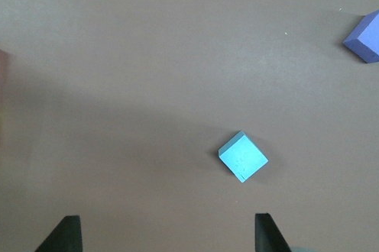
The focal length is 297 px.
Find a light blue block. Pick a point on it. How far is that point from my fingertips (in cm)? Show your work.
Where the fingertips would meet: at (168, 217), depth ≈ 16.4 cm
Light blue block: at (242, 156), depth ≈ 50.6 cm
Forward = object depth - fingertip depth = 50.6 - 16.4 = 34.2 cm
Right of the fingertips ≈ 10.4 cm
Down from the fingertips ≈ 1.8 cm
Distance = sqrt(forward^2 + right^2 + down^2) = sqrt(34.2^2 + 10.4^2 + 1.8^2) = 35.8 cm
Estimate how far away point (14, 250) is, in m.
0.623
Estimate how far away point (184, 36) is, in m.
0.552
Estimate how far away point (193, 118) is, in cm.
56.4
